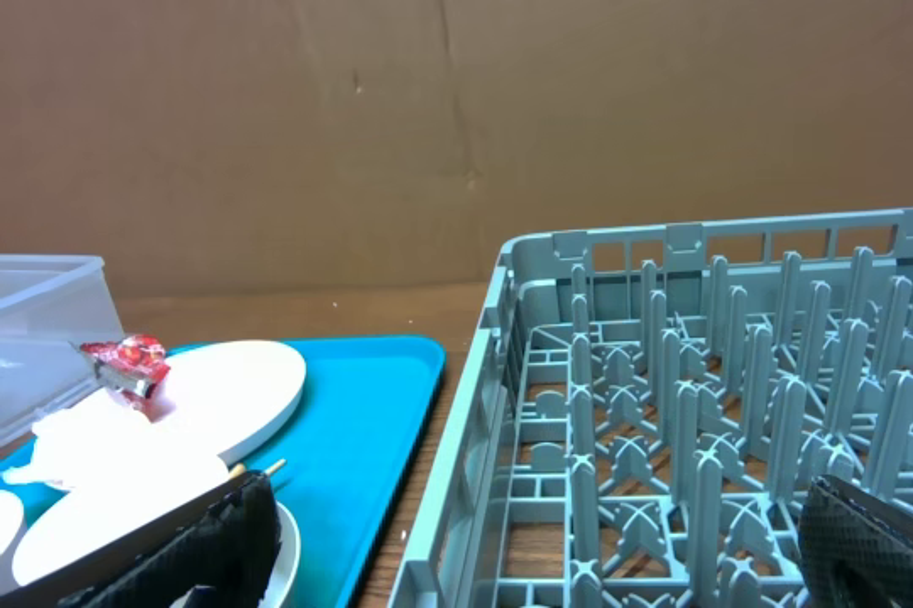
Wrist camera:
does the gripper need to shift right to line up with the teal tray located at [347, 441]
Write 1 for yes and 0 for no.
0
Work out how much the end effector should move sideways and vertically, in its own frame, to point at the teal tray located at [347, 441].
14.0 cm to the left and 19.0 cm down
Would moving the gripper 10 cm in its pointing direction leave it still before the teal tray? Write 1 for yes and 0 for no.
1
